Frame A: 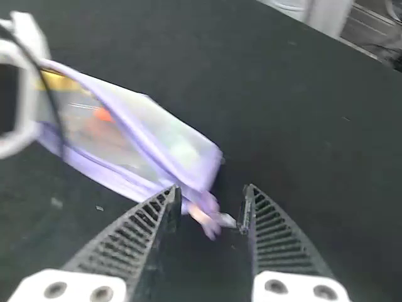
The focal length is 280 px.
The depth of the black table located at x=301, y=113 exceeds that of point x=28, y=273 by 67mm.
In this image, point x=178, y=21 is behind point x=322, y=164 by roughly 60mm.
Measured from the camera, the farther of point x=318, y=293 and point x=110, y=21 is point x=110, y=21.
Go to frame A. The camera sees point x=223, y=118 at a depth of 365mm.
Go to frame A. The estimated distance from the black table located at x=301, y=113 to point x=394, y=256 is 195mm.
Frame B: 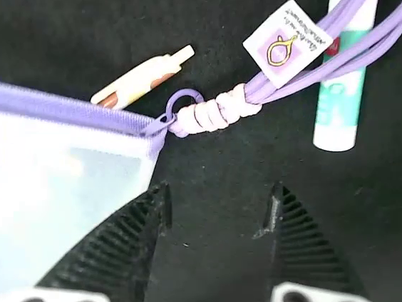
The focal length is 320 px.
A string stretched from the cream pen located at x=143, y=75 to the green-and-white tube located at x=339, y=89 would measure 101mm.
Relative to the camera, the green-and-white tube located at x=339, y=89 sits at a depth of 166mm.
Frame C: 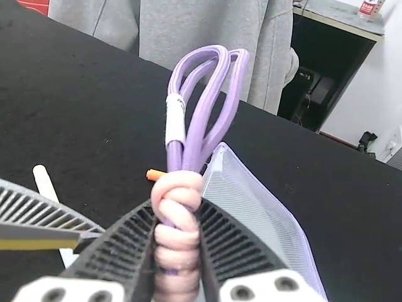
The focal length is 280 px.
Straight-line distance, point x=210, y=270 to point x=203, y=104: 73mm.
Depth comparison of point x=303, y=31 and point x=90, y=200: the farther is point x=303, y=31.
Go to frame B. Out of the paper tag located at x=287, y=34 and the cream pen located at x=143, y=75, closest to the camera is the paper tag.
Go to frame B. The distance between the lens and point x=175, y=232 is 224mm.
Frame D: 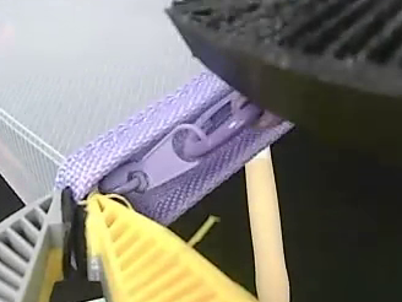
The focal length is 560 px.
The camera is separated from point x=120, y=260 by 103mm.
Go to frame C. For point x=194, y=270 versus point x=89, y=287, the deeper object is point x=194, y=270.
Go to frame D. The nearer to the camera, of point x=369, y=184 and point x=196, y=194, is point x=196, y=194.
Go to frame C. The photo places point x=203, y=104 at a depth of 132mm.
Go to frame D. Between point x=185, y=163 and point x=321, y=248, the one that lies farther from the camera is point x=321, y=248.
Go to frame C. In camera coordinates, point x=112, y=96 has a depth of 399mm.
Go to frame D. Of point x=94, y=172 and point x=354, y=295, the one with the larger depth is point x=354, y=295.
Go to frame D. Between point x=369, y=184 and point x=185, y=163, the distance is 116mm.
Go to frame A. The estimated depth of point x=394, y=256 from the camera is 319mm.
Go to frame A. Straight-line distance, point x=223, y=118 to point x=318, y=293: 300mm.
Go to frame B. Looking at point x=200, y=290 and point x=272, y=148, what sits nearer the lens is point x=272, y=148.
